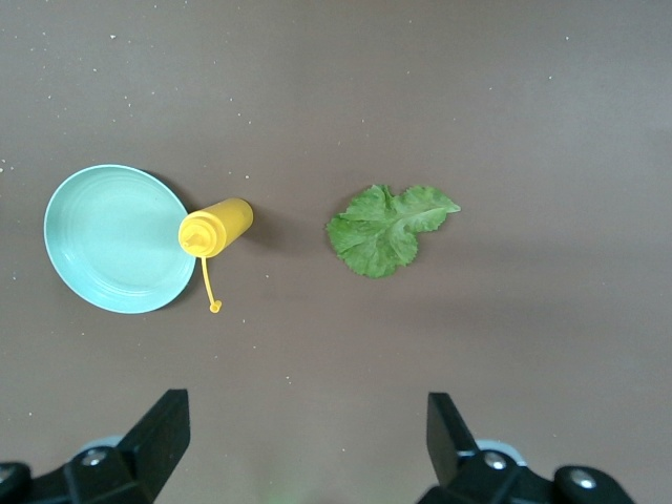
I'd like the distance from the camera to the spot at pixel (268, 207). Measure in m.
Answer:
about 0.535 m
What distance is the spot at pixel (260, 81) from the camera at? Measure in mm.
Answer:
about 495 mm
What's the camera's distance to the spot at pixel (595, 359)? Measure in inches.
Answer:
about 23.0 in
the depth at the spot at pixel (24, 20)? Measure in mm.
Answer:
about 482 mm
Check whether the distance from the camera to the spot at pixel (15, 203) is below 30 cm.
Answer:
no
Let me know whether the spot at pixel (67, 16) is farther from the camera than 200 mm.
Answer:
yes
